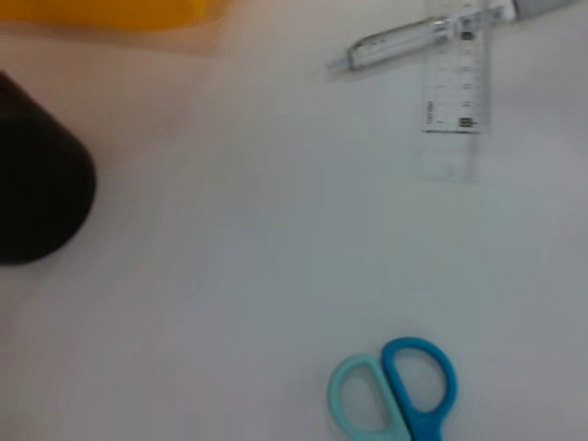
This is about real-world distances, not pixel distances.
The segment joining the spot at 553,208 and the spot at 291,235 has a length of 0.12 m.
Seen from the camera, the spot at 141,412 lies at a depth of 0.25 m.
The estimated depth of the spot at 576,394 from the camera is 0.22 m.
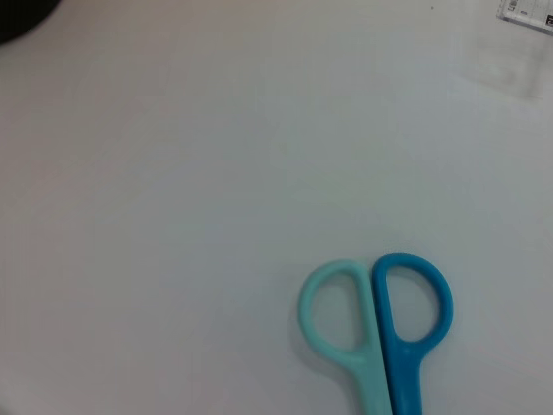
The segment joining the spot at 57,338 and the spot at 401,187 has a length of 0.13 m.
Seen from the camera, the spot at 4,272 lies at a depth of 0.22 m.
The estimated depth of the spot at 57,338 from the camera is 0.21 m.
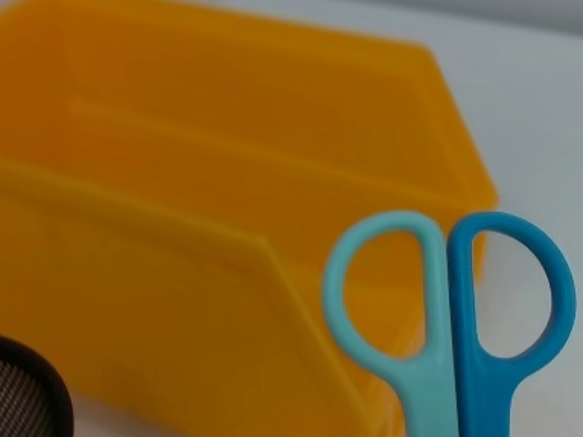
The segment joining the spot at 177,128 and the spot at 206,118 has a length of 0.02 m.
Seen from the camera, the spot at 177,128 lies at a depth of 0.43 m.
The estimated depth of the spot at 445,192 from the camera is 0.39 m.
